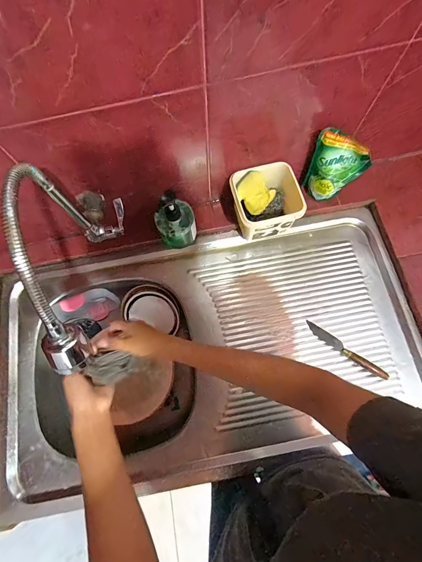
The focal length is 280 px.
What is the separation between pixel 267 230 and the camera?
2.012ft

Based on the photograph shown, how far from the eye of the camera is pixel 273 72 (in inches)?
15.82

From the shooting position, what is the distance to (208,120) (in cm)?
44.8

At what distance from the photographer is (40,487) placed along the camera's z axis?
1.776ft

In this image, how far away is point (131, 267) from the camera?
0.67 metres

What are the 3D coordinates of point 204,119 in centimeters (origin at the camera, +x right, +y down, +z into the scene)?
(-1.1, -25.2, 44.4)

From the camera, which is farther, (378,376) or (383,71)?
(378,376)

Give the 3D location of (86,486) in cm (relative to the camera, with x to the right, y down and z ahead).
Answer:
(-14.7, 24.3, 33.7)

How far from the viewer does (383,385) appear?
58.6cm

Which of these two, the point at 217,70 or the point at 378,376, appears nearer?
the point at 217,70

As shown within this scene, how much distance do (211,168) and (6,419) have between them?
2.138ft

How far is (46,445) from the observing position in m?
0.57

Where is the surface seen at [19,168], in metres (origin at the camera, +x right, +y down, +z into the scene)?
(-0.211, -0.124, 0.314)

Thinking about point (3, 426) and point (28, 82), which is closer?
point (28, 82)

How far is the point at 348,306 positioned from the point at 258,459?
1.198ft

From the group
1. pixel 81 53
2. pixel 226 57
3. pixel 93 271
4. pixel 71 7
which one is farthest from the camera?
pixel 93 271

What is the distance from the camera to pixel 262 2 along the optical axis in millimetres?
312

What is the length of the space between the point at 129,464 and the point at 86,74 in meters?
0.63

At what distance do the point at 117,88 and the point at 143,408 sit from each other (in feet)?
1.96

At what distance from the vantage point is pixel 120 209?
0.51 m

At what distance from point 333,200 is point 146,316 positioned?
20.84 inches

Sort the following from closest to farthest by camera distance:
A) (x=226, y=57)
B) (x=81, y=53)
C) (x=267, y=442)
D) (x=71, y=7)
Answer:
(x=71, y=7) → (x=81, y=53) → (x=226, y=57) → (x=267, y=442)

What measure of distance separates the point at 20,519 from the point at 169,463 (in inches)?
11.63
